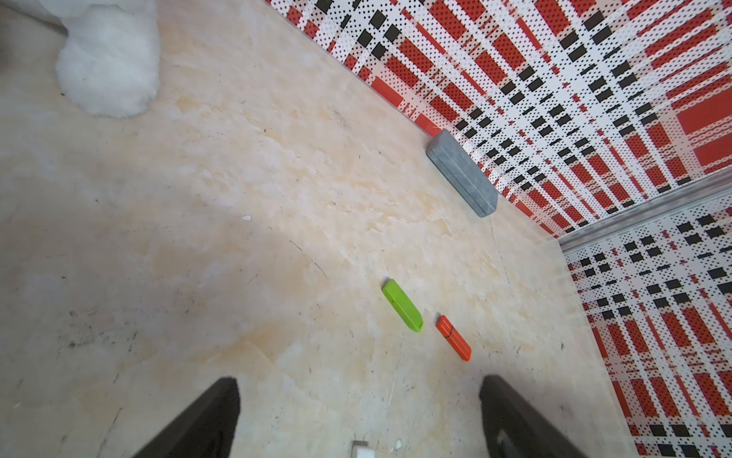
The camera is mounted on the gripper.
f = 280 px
how far apart the green drive near x=402, y=304 and point x=550, y=263
Report lengths in centimetres.

54.5

camera to point x=690, y=243 distance pls
Report lengths in centimetres.

66.4

Is the green drive near x=402, y=304 more remote from the camera than point x=603, y=129? Write 1 for yes and 0 for no.

0

the depth at the red drive near x=453, y=336 (centimetres)?

33.7

Q: distance between point x=603, y=129 and the red drive near x=453, y=336 (centimetres)?

54.8

I'm checking: point x=627, y=330 further than 100 cm from the camera? Write 1 for yes and 0 for no.

0

